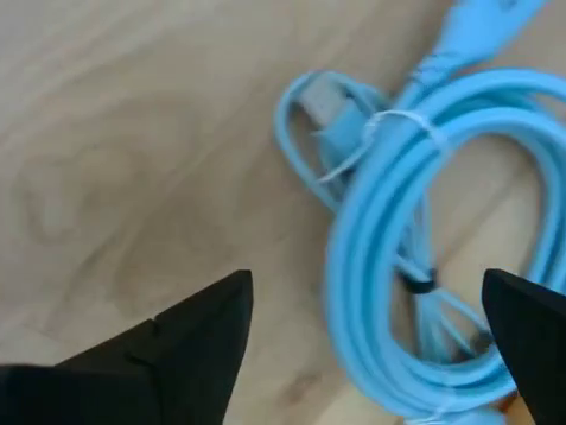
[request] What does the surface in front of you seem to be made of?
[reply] Light-coloured wood
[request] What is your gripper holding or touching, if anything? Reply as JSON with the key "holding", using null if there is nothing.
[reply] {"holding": null}
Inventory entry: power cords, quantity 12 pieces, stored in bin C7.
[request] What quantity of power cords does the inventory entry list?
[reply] The entry lists 12 pieces.
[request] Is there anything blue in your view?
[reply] Yes, there is.
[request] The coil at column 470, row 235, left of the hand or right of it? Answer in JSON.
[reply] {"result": "right"}
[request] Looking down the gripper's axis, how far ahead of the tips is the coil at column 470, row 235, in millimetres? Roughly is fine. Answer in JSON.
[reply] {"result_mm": 50}
